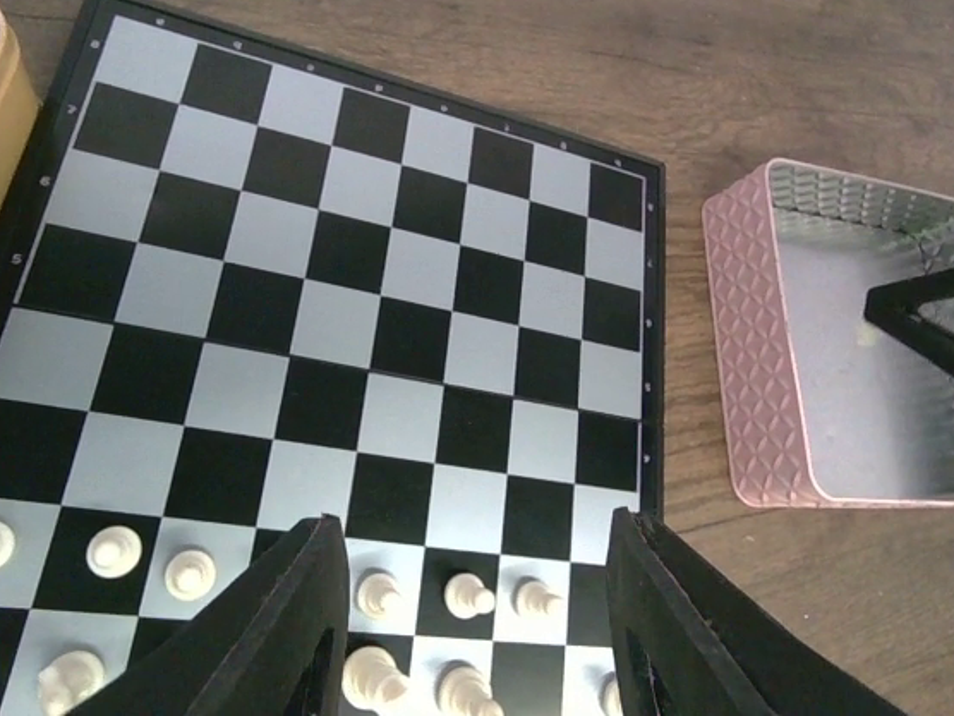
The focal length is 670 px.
Prompt: Q: lateral offset of the board located at <287, 285> from the end effector's fingertips. Roughly is fine. Reply in plain English.
Response: With respect to the gripper tips, the lateral displacement of the board located at <287, 285> is 8 centimeters left.

Prompt: State the gripper-frame displacement from the fingertips to the white pawn located at <470, 600>. Roughly is fine. Reply in plain English.
Response: Seen from the gripper's frame, the fingertips reach the white pawn located at <470, 600> by moving 0 centimeters left, 13 centimeters down and 11 centimeters forward.

Prompt: Along the direction of approach, how far does the board located at <287, 285> lie ahead of the tips? Roughly is fine. Reply in plain English.
Response: In the pointing direction, the distance still to close between the jaws and the board located at <287, 285> is 17 centimeters.

Prompt: How far forward, along the gripper's axis, is the pink-rimmed rectangular metal tin located at <839, 419> from the tips of the jaws? Roughly is fine. Reply in plain English.
Response: In the pointing direction, the distance still to close between the jaws and the pink-rimmed rectangular metal tin located at <839, 419> is 24 centimeters.

Prompt: In this wrist-cam shot, is the pink-rimmed rectangular metal tin located at <839, 419> on the left or the right side of the fingers? Reply in plain English.
Response: Compared with the jaws, the pink-rimmed rectangular metal tin located at <839, 419> is off to the right.

